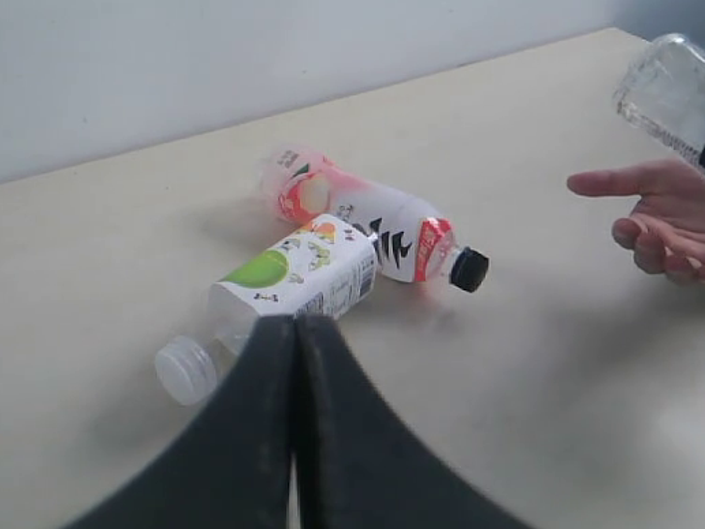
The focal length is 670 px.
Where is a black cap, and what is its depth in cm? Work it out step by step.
Location: (471, 263)
Opposite edges: (460, 288), (478, 253)
Size in the image = √((478 − 460)² + (288 − 253)²) = 39 px
Real size ≈ 2.9 cm
Distance = focal length × real size / size in the image = 670 × 2.9 / 39 = 49.8 cm
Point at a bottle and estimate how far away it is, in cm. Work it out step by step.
Location: (304, 187)
Opposite edges: (260, 166), (484, 277)
Size in the image = √((484 − 260)² + (277 − 166)²) = 250 px
Real size ≈ 20.4 cm
Distance = focal length × real size / size in the image = 670 × 20.4 / 250 = 54.7 cm
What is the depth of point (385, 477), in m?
0.070
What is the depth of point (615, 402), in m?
0.450
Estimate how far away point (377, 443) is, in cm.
7.7
